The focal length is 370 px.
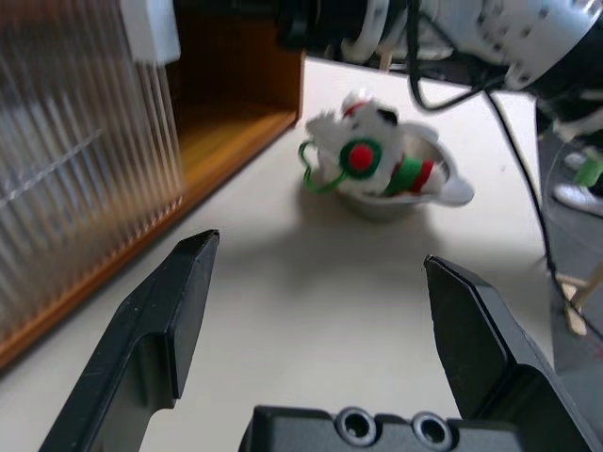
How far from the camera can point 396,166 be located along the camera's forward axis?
29.1cm

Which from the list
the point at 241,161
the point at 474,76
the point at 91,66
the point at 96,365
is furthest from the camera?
the point at 241,161

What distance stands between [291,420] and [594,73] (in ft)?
0.912

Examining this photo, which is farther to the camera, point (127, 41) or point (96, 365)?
point (127, 41)

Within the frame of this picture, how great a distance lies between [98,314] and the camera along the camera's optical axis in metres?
0.261

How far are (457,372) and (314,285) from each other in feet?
0.674

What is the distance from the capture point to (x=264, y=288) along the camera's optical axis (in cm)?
28.7

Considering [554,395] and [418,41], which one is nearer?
[554,395]

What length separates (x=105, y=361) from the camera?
0.203 feet

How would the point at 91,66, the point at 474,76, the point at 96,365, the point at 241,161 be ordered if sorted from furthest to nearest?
the point at 241,161
the point at 474,76
the point at 91,66
the point at 96,365

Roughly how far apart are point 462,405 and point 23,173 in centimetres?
23.4

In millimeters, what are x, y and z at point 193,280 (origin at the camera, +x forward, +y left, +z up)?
(83, 24, -12)

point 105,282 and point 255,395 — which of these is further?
point 105,282

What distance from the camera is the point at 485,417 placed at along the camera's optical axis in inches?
2.97

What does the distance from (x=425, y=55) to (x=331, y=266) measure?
17.2 cm

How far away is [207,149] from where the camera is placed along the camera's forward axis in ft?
1.282

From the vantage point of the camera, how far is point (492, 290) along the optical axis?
0.277ft

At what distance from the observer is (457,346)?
88 mm

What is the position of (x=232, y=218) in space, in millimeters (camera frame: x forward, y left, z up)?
(346, 64, 7)

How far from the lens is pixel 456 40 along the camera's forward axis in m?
0.239

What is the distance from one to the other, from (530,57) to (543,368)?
0.778 feet

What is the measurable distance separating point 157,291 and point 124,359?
16mm

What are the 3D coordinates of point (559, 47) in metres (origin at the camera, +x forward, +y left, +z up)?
(0.224, -0.158, 0.110)
